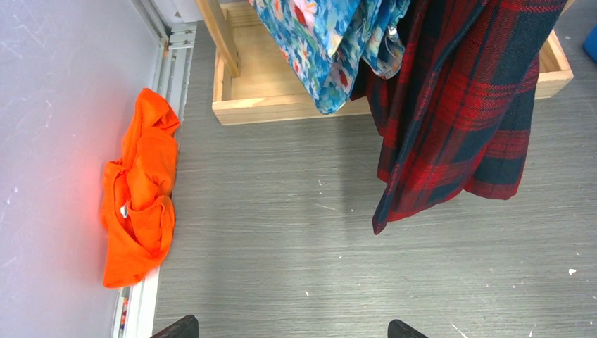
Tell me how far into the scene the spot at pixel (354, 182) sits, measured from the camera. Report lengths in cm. 45.1 centimetres.
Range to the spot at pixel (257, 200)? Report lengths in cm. 46.3 centimetres.
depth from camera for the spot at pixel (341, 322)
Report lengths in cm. 43.0 centimetres.
